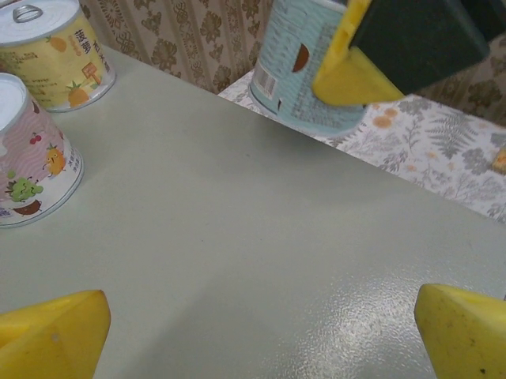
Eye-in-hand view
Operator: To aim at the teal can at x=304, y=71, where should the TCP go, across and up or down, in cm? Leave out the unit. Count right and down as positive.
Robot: (2, -6)
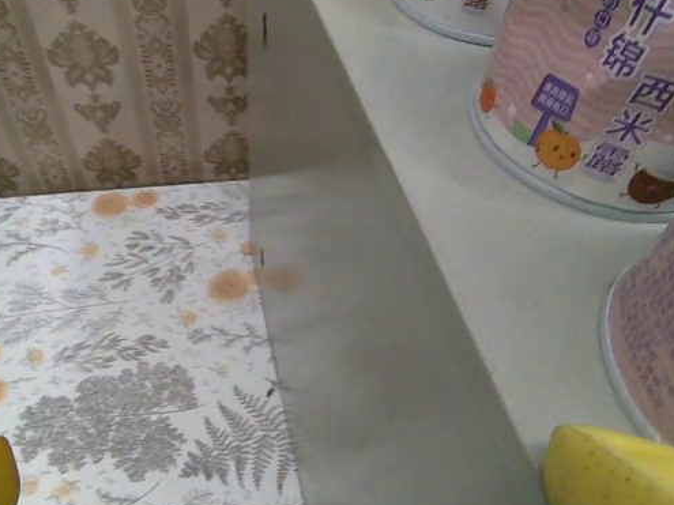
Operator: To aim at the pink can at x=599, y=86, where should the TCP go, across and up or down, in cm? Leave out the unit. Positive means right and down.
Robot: (7, -6)
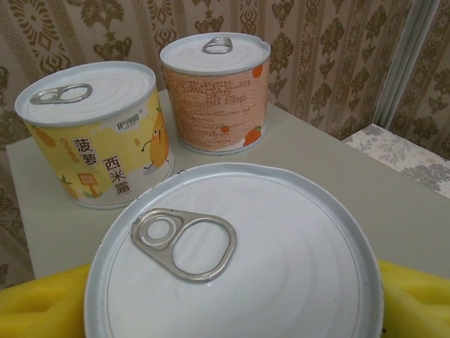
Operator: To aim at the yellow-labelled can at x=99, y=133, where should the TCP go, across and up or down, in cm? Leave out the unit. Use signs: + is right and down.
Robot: (-6, -3)
